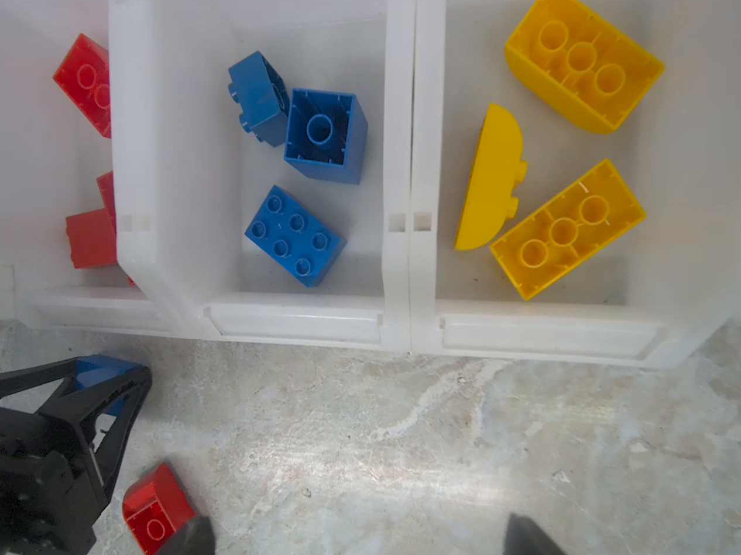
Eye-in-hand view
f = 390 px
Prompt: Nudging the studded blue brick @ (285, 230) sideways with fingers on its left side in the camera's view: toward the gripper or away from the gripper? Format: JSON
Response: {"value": "toward the gripper"}

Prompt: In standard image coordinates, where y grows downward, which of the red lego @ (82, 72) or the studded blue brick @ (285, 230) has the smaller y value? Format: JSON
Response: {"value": "the red lego"}

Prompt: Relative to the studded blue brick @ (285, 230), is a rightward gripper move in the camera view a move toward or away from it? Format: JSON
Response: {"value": "away from"}

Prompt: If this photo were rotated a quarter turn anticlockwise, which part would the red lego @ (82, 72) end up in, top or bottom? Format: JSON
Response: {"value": "bottom"}

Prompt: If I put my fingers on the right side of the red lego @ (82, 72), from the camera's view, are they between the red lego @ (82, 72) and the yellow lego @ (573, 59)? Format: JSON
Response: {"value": "yes"}

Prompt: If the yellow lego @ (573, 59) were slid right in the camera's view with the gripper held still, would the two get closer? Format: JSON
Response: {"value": "no"}

